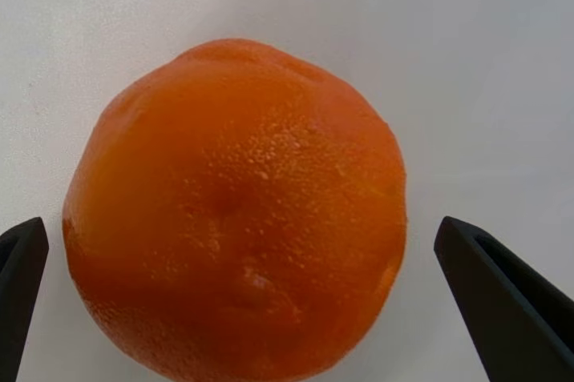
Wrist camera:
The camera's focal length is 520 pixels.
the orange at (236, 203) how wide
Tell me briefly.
Something like 2.4 in.
